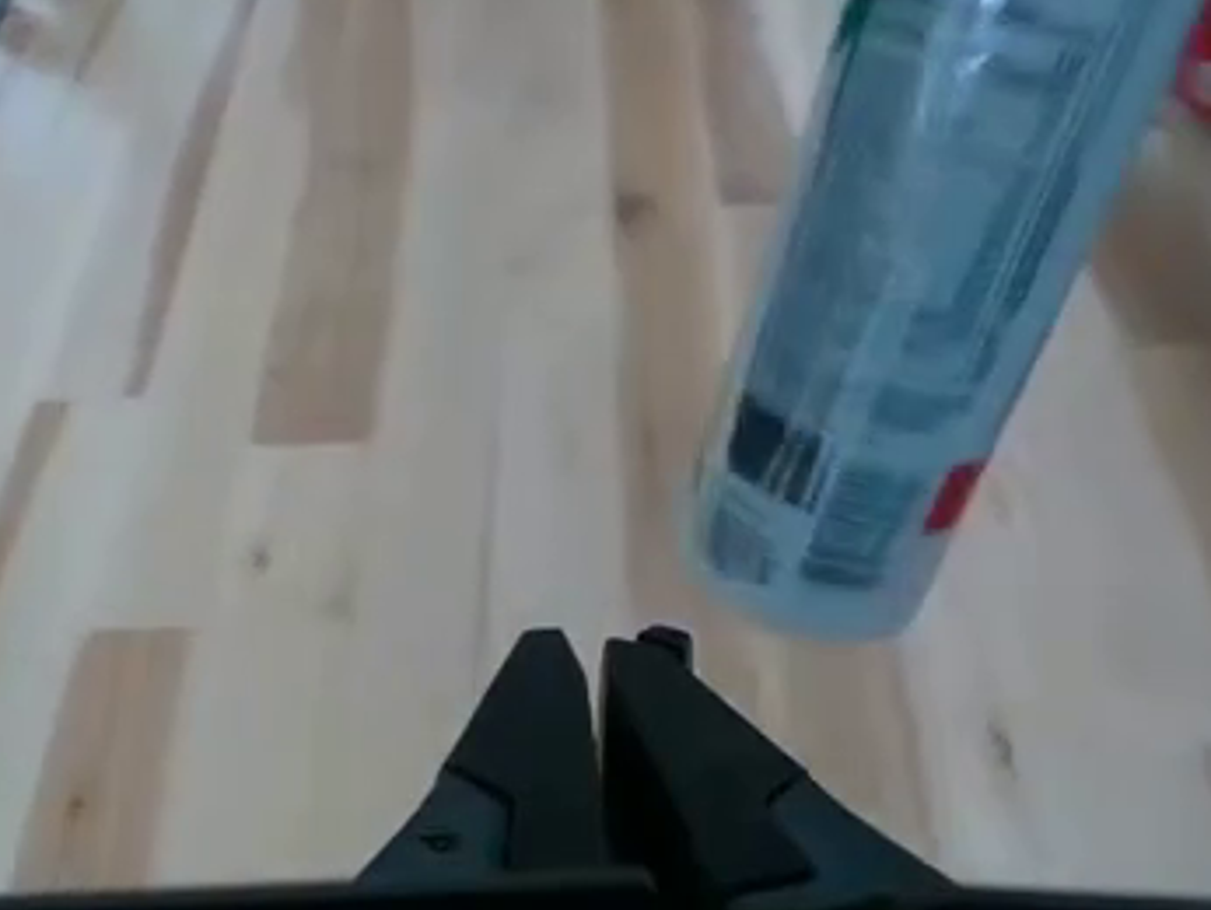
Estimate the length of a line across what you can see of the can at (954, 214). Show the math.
Real span ≈ 5.4 cm
Endpoints: (807, 144), (1076, 272)
Span in the image = √((1076 - 807)² + (272 - 144)²) = 298 px
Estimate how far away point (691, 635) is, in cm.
34.3
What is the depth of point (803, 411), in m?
0.22
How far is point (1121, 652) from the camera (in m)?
0.33
